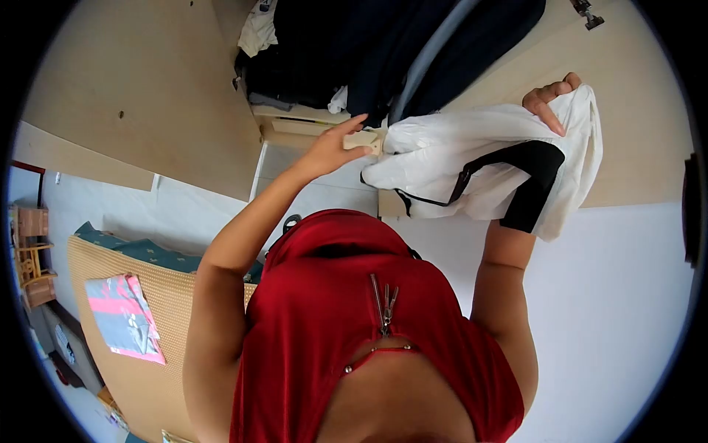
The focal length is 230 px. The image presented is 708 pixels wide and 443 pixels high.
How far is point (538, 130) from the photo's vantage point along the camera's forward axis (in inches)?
6.71

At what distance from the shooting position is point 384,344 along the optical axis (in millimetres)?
195

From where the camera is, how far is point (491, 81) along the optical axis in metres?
0.464

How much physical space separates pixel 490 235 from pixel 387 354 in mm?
279

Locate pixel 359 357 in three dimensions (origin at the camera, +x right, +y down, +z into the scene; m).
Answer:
(0.005, 0.140, 0.182)

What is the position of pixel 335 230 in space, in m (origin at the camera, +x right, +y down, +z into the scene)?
(-0.032, 0.034, 0.380)

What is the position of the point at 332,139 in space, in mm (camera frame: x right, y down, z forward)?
(-36, -116, 364)

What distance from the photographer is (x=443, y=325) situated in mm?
217

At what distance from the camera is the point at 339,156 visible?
0.360m

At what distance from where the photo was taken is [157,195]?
3.880 feet

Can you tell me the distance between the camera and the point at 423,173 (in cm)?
38.3

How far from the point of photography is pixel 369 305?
0.785 feet

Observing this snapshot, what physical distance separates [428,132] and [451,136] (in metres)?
0.040

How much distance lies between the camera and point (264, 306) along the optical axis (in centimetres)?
24.6

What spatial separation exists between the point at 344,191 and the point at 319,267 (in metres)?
1.173
